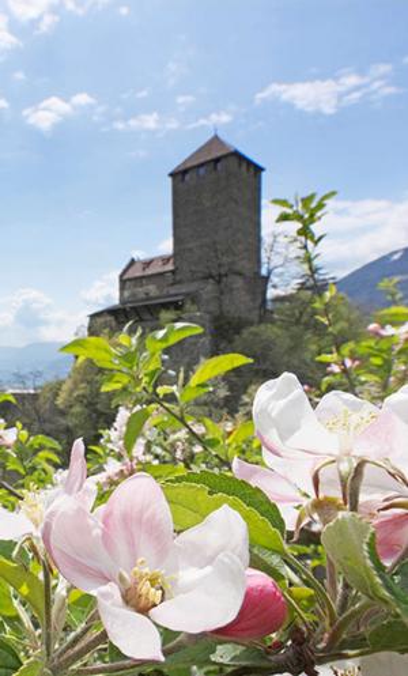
camera to the flower stem at pixel (46, 608) distance pls
In centimetres, please.
23.3 cm

Quick check: how far is the flower stem at pixel (46, 608) from the green leaf at pixel (208, 502)? In centimetres, please.
5.2 cm

how far away is the pink flower at pixel (151, 565) from the camera in this shot
In centimetres, please.
21.6 cm

does the flower petal at pixel (138, 522) sit further than 9 cm away from the lens
yes

Can you tell how far point (221, 529) is from the camera? In centimetres, please.
20.5 cm

I want to know how far the green leaf at pixel (208, 502) is from the camera. In centimetres, please.
22.1 cm

I'm checking: point (350, 494) further than 14 cm from the camera?
yes

Depth of point (312, 468) from the viewer? In centimetres, please.
24.0 cm

